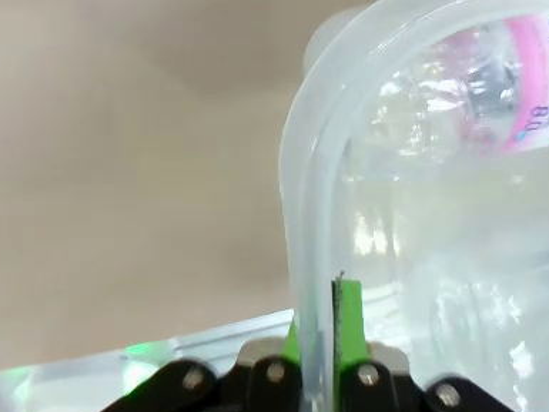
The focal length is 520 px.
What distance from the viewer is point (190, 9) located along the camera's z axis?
0.291 meters

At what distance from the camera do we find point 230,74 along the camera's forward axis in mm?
315

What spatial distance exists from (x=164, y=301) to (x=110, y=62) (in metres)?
0.183

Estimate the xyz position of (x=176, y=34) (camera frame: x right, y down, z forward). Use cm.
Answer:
(-6.0, -10.3, 29.7)

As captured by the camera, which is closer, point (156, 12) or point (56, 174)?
point (156, 12)

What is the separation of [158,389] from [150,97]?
0.240 m

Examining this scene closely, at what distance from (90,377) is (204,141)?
33.9 cm

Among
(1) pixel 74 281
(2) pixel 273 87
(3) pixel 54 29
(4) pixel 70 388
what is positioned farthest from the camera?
(4) pixel 70 388

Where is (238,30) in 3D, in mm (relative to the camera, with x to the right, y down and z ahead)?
(-22, -107, 303)

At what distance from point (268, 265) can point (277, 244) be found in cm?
2.0

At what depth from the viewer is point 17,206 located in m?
0.329

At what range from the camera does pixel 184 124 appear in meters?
0.325

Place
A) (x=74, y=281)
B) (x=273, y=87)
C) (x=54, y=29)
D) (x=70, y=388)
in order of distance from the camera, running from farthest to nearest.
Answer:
1. (x=70, y=388)
2. (x=74, y=281)
3. (x=273, y=87)
4. (x=54, y=29)

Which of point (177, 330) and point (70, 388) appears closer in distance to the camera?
point (177, 330)

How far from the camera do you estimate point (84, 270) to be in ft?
1.183

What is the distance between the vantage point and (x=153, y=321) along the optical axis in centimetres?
39.2

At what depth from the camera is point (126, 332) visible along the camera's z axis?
15.46 inches

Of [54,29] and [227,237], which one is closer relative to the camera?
[54,29]

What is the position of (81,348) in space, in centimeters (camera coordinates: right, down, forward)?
(-15.8, 11.7, 39.3)

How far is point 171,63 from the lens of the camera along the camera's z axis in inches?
12.00

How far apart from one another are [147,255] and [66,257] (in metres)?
0.060

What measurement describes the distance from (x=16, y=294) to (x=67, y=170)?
0.380 ft

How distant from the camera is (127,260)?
1.189 ft
